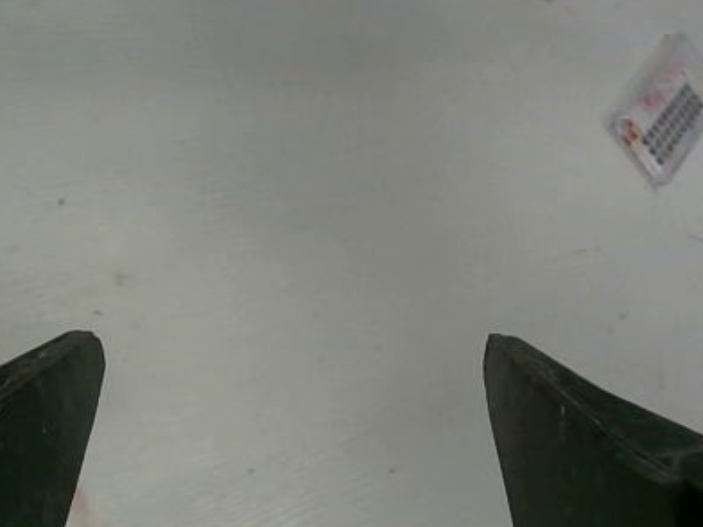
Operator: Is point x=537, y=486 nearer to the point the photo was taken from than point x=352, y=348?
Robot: Yep.
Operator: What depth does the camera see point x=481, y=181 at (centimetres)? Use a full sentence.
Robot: As far as I can tell, point x=481, y=181 is 44.6 cm from the camera.
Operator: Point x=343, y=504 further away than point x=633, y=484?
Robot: Yep.
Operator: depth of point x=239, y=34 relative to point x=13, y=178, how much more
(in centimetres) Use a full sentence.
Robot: The depth of point x=239, y=34 exceeds that of point x=13, y=178 by 6.8 cm.
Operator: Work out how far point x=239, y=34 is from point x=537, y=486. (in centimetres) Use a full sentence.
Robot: The segment joining point x=239, y=34 and point x=537, y=486 has a length of 32.9 cm.
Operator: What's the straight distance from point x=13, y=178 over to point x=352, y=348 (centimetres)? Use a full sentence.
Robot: From point x=13, y=178 to point x=352, y=348 it is 19.1 cm.
